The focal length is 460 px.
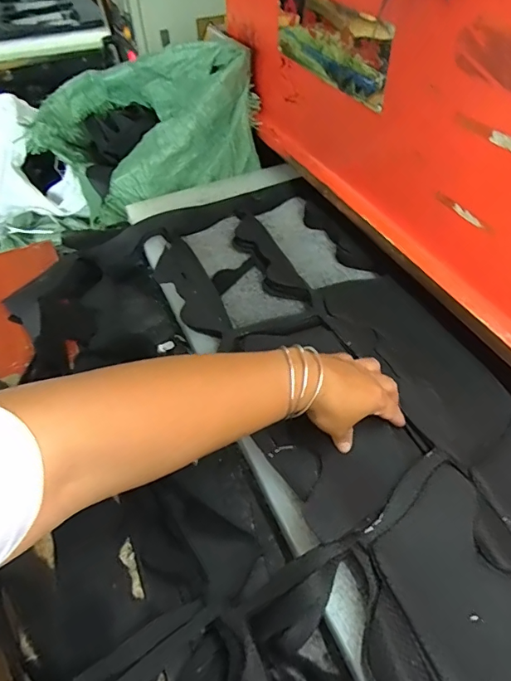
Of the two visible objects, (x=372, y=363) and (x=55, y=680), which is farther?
(x=372, y=363)

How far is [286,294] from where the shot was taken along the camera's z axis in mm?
672

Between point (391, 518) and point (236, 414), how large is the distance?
0.197 metres

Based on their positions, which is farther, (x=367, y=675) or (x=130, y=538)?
(x=130, y=538)

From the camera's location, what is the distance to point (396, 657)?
0.382 metres

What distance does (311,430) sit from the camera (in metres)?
0.497

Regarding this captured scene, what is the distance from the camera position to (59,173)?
1.395m

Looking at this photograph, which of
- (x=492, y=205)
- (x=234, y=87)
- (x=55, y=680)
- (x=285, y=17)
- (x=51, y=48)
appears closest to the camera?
(x=55, y=680)

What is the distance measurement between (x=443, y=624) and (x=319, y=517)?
0.126 metres

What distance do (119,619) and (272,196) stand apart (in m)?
0.648

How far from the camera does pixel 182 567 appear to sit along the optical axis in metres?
0.481

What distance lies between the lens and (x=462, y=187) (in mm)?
504

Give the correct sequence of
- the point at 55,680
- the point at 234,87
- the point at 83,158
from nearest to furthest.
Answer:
the point at 55,680 → the point at 234,87 → the point at 83,158

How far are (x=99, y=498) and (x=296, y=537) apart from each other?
0.227 meters

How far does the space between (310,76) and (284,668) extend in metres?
0.752

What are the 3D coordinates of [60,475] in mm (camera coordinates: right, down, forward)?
(-116, 80, 296)

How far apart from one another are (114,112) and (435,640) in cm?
98.2

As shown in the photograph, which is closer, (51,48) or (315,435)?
(315,435)

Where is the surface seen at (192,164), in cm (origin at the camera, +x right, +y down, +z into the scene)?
(-12.3, -34.5, 88.1)

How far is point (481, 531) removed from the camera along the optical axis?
1.422 feet

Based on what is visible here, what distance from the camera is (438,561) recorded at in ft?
1.391

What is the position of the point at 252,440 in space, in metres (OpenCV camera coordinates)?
(-0.002, 0.103, 0.506)

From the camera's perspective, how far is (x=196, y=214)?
77.7 cm
